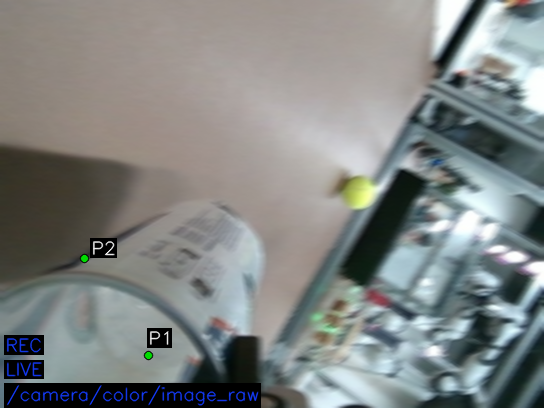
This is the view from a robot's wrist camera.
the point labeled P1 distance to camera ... 21.8 centimeters
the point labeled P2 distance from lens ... 14.8 centimeters
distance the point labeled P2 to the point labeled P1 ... 8.5 centimeters
